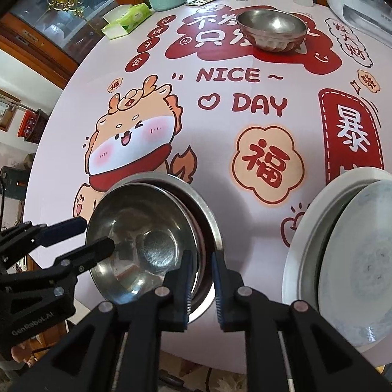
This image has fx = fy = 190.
(1) How far is the white plate located at 300,229 to the bowl located at 141,241 in cm? Reply in plain English.
Solution: It comes to 14.8 cm.
(2) the round table located at 261,144 or the bowl located at 141,241 nearer to camera
Reply in plain English.
Solution: The closer one is the bowl.
(3) Which is farther away in this picture, pixel 324,76 or the dish located at 207,216? Reply in plain English.
Solution: The farther one is pixel 324,76.
